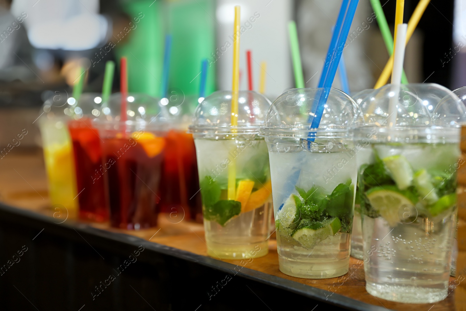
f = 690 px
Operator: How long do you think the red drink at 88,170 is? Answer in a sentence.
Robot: Measured along its longest side, the red drink at 88,170 is about 13.8 centimeters.
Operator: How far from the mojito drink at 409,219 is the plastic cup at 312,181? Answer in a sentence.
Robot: distance from the plastic cup at 312,181 to the mojito drink at 409,219 is roughly 9.7 centimeters
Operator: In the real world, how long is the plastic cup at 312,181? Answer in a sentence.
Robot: The longest side of the plastic cup at 312,181 is approximately 17.6 centimeters.
